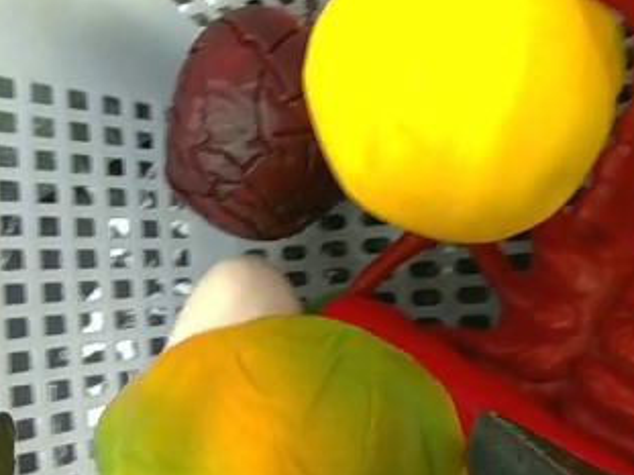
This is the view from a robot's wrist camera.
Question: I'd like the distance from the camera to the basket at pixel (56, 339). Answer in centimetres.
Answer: 24.5 cm.

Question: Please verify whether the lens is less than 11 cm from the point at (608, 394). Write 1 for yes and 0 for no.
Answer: 0

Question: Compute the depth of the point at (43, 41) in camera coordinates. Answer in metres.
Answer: 0.245 m.

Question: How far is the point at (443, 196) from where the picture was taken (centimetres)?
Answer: 18.9 cm.

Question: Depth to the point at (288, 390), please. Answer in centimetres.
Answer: 15.4 cm.

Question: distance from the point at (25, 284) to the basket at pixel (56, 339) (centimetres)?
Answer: 2.0 cm.

